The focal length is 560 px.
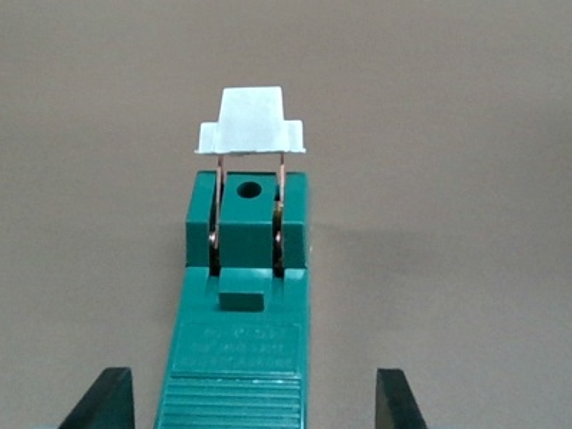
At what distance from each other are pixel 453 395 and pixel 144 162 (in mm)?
183

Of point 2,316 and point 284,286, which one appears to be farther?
point 2,316

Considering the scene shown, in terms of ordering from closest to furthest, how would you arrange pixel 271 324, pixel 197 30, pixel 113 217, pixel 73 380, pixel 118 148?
1. pixel 271 324
2. pixel 73 380
3. pixel 113 217
4. pixel 118 148
5. pixel 197 30

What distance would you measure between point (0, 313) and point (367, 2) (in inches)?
12.75

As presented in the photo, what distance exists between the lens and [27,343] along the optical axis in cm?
21.1

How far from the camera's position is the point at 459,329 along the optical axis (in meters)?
0.211

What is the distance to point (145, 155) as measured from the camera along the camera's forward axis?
28.8cm

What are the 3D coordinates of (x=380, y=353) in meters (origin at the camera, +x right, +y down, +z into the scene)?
(0.035, 0.051, 0.205)

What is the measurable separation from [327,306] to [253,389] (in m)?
0.063

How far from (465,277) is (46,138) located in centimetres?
22.5

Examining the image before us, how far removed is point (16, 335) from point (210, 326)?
0.087 metres

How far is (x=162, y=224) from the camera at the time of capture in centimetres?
25.4

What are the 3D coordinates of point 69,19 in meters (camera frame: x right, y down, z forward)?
(-0.155, -0.140, 0.398)

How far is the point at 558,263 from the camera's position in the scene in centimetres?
23.2

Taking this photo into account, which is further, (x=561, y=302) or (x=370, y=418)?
(x=561, y=302)

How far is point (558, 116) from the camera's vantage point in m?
0.305

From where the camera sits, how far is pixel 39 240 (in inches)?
9.76

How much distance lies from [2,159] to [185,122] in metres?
0.096

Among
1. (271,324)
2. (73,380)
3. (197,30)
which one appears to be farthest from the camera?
(197,30)

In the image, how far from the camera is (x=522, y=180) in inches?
10.61

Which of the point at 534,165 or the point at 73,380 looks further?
the point at 534,165

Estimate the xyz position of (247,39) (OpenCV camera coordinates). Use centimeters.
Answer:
(-2.6, -11.7, 37.2)

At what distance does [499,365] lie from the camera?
0.200m
